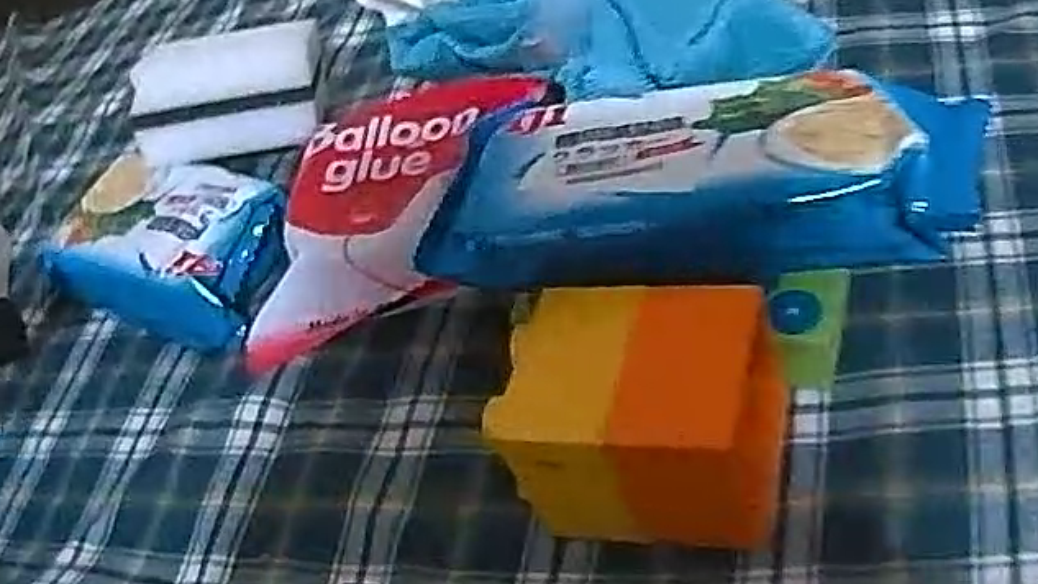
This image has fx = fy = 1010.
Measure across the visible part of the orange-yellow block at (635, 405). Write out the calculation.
Physical span: about 4.2 cm
Edges: (627, 543), (643, 287)
Span in the image = sqrt((643 - 627)^2 + (543 - 287)^2) = 256 px
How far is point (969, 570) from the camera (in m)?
0.15
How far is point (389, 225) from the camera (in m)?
0.21
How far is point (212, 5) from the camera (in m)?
0.37
